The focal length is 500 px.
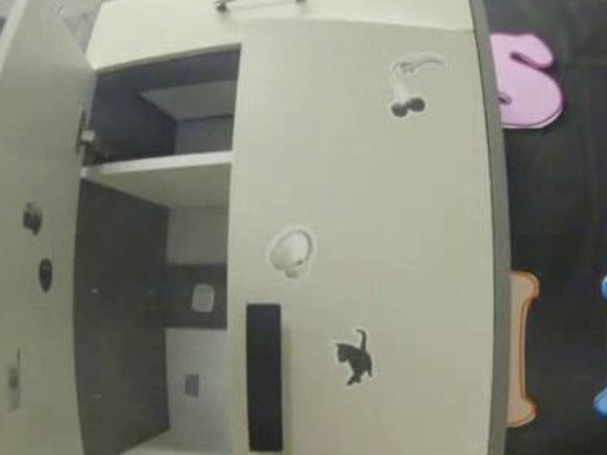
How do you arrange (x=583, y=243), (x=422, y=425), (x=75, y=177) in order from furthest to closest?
(x=583, y=243), (x=75, y=177), (x=422, y=425)

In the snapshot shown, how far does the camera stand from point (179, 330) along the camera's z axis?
0.810 m

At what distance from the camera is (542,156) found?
0.810 m

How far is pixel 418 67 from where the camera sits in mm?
474

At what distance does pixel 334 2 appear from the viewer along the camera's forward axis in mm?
555

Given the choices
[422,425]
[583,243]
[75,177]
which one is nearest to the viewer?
[422,425]

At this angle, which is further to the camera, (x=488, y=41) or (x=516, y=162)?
(x=516, y=162)

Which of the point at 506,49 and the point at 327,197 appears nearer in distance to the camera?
the point at 327,197

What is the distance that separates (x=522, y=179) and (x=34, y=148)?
76.2 centimetres

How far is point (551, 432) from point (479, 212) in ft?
2.014

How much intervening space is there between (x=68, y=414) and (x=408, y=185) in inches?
19.22

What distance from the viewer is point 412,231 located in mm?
456

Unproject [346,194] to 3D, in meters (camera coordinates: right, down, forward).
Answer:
(0.040, -0.035, 0.457)

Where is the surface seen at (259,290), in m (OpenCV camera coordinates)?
(-0.040, 0.064, 0.435)

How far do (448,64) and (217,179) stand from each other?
33.2 cm

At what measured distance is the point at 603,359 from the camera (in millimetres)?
751

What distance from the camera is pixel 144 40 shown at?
59.6 centimetres

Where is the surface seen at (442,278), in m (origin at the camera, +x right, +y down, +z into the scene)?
(0.131, 0.054, 0.445)

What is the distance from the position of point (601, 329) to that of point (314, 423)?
632 millimetres

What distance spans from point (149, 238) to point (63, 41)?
0.388 metres

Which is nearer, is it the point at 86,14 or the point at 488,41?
the point at 488,41

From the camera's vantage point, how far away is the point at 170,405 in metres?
0.792

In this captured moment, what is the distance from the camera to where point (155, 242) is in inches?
31.05
